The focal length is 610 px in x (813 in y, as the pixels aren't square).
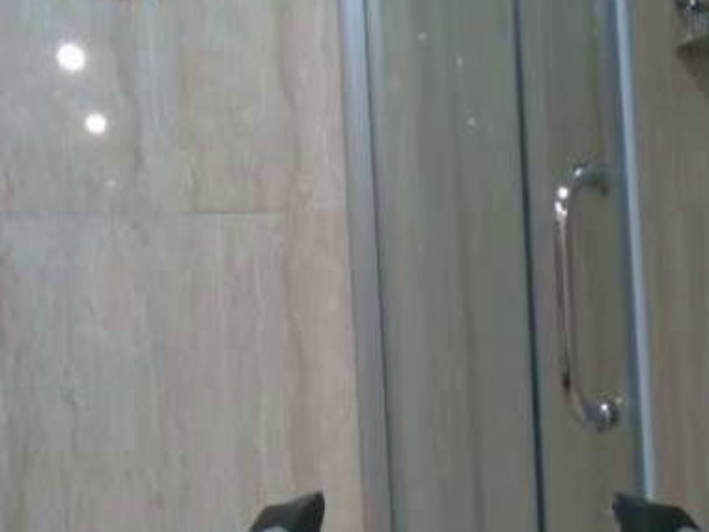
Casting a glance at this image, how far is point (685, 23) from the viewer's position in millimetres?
1108

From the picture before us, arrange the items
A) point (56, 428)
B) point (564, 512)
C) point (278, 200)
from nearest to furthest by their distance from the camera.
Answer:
point (564, 512) → point (56, 428) → point (278, 200)

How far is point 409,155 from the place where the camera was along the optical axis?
829 mm

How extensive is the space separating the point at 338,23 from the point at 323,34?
26 mm

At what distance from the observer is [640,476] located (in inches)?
17.47

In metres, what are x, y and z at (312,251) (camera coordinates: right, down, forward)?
(-0.056, -0.016, 0.872)

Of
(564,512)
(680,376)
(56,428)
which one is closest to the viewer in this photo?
(564,512)

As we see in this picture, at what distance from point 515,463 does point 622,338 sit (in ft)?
0.472

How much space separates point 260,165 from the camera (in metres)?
0.856

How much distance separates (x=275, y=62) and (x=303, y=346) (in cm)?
29.6

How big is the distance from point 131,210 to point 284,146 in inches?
8.08

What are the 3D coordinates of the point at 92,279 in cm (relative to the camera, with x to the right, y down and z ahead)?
(-31.7, 1.3, 79.0)

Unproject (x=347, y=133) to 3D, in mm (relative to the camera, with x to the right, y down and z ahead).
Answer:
(-6, -142, 885)

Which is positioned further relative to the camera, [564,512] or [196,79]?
[196,79]

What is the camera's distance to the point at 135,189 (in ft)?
2.653

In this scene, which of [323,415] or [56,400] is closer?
[56,400]

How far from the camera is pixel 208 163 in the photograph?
0.835m

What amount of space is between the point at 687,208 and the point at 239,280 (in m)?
0.846

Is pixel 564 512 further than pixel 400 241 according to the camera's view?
No

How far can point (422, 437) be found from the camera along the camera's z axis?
0.826 m

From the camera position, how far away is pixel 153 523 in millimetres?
796

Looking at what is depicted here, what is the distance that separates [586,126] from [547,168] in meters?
0.042

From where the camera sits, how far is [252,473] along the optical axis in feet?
2.736
